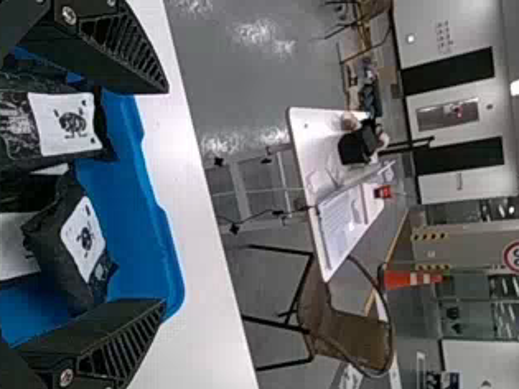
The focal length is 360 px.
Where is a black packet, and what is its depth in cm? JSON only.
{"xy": [63, 238], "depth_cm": 30.7}
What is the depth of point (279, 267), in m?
2.38
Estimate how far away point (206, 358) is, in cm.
55.5
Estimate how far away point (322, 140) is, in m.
1.35
